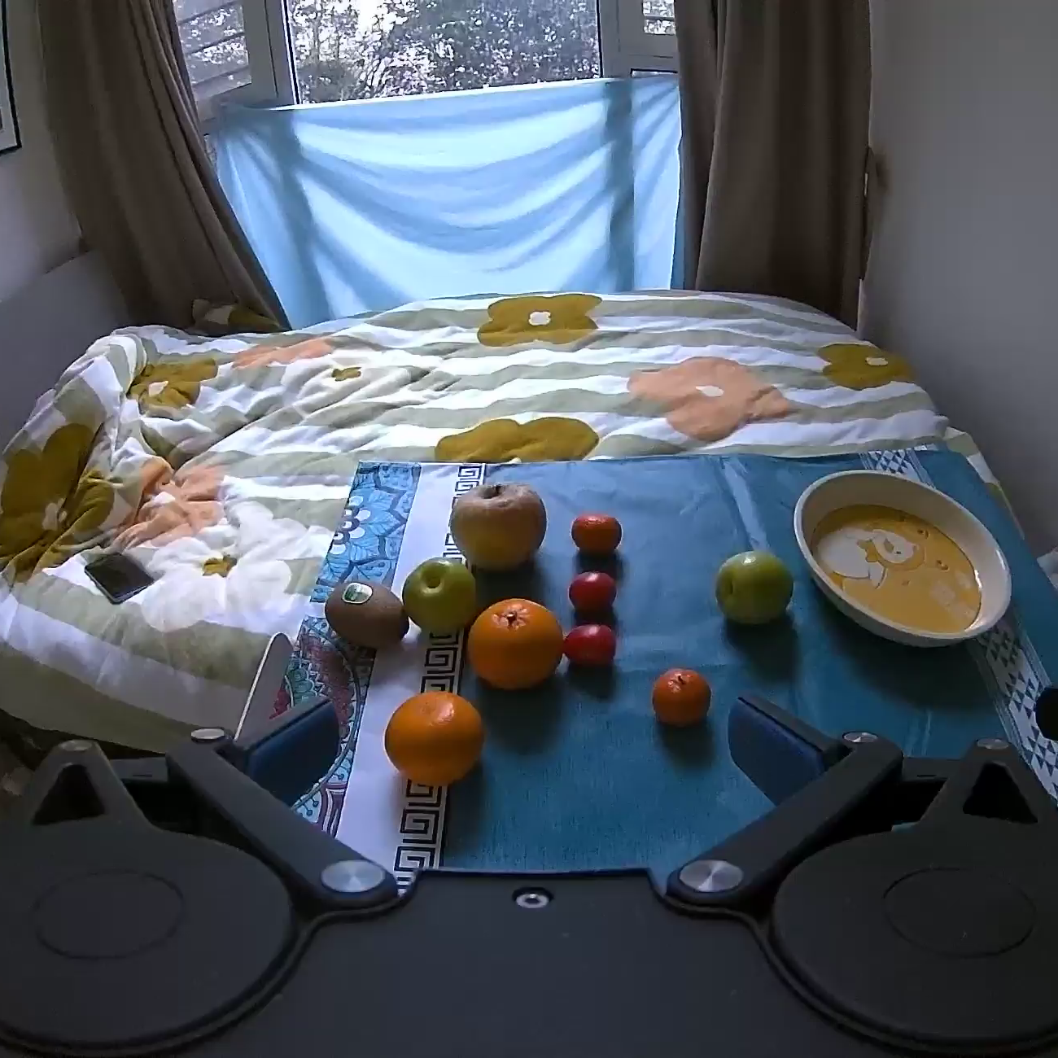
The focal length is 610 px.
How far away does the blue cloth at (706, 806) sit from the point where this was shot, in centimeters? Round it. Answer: 32 centimeters
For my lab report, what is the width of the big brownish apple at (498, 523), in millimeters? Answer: 72 millimeters
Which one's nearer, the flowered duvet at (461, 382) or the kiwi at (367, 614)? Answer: the kiwi
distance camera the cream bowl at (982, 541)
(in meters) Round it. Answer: 0.42 meters
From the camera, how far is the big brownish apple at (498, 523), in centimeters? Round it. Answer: 44 centimeters
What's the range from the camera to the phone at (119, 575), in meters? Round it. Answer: 0.78 meters
